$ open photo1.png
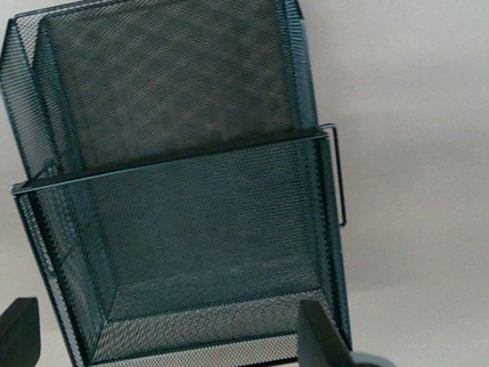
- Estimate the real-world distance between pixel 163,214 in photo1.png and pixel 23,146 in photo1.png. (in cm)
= 18.8
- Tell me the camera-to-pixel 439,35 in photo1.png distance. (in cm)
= 46.5
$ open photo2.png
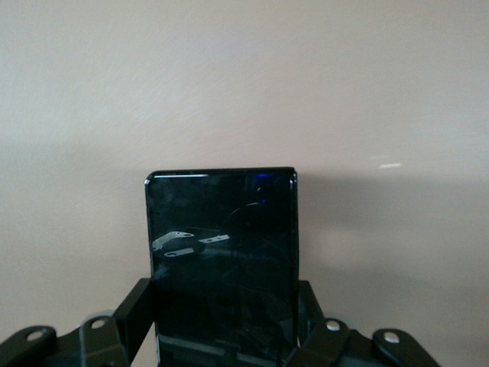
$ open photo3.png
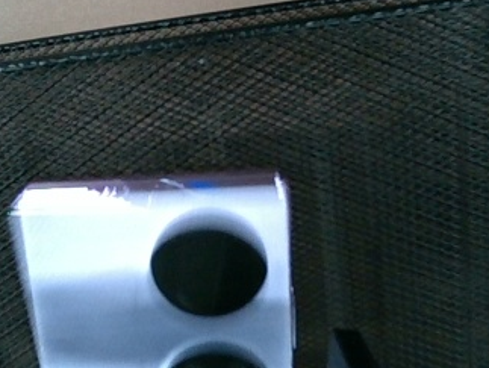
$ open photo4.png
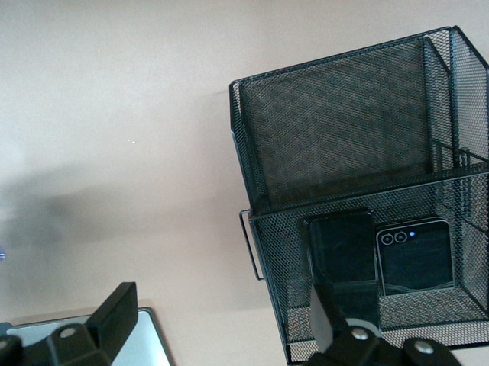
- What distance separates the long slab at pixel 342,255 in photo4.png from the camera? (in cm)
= 31.5
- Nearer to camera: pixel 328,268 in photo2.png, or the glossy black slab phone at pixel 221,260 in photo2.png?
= glossy black slab phone at pixel 221,260 in photo2.png
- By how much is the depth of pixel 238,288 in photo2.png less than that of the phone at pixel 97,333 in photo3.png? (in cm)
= 2.2
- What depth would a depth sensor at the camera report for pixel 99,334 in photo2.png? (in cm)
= 10.5
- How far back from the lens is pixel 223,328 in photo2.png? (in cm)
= 14.6
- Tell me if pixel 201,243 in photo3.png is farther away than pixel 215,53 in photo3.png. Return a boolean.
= false
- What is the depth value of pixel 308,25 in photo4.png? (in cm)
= 37.7
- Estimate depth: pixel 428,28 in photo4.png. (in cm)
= 36.5
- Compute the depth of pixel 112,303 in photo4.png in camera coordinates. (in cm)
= 12.6
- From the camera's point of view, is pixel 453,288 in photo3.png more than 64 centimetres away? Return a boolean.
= false
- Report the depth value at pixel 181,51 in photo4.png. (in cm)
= 40.2
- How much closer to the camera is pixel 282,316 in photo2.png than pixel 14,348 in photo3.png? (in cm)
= 12.5
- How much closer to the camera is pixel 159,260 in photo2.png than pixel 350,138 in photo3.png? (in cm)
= 9.0
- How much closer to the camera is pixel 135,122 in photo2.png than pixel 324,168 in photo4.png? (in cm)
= 25.0
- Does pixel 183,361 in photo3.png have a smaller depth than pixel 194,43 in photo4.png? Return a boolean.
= true
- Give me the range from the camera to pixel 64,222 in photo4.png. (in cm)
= 50.0
